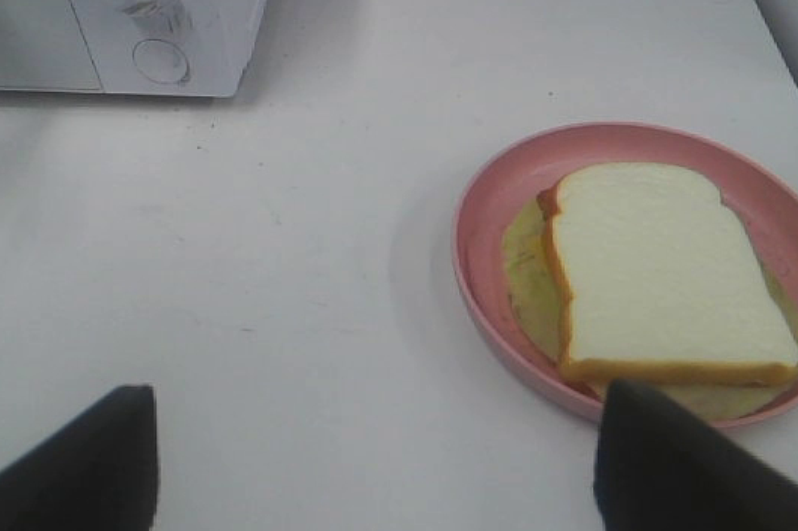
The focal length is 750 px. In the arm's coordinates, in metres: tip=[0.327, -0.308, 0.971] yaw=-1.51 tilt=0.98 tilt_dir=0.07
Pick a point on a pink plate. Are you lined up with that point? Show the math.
Pink plate: pixel (475, 241)
Going straight down, the gripper lands: below the picture
Gap right in the picture ≈ 0.063 m
Gap up in the picture ≈ 0.209 m
Picture right, in the arm's axes = (cos(yaw), sin(yaw)) = (cos(-1.51), sin(-1.51)) = (0.061, -0.998)
Picture up, in the arm's axes = (-sin(yaw), cos(yaw)) = (0.998, 0.061)
Move = gap right × picture right + gap up × picture up = 0.063 × (0.061, -0.998) + 0.209 × (0.998, 0.061) = (0.212, -0.050) m
Goal = tip + move = (0.327, -0.308) + (0.212, -0.050) = (0.539, -0.358) m
Length of the move = √(0.212² + (-0.050)²) = 0.218 m
Lined up (within 0.02 m)? 0.218 ≥ 0.02, so no
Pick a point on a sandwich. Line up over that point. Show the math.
Sandwich: pixel (657, 277)
Going straight down, the gripper lands: below the picture
Gap right in the picture ≈ 0.143 m
Gap up in the picture ≈ 0.156 m
Picture right, in the arm's axes = (cos(yaw), sin(yaw)) = (cos(-1.51), sin(-1.51)) = (0.061, -0.998)
Picture up, in the arm's axes = (-sin(yaw), cos(yaw)) = (0.998, 0.061)
Move = gap right × picture right + gap up × picture up = 0.143 × (0.061, -0.998) + 0.156 × (0.998, 0.061) = (0.164, -0.133) m
Goal = tip + move = (0.327, -0.308) + (0.164, -0.133) = (0.491, -0.441) m
Length of the move = √(0.164² + (-0.133)²) = 0.211 m
Lined up before moving (within 0.02 m)? 0.211 ≥ 0.02, so no
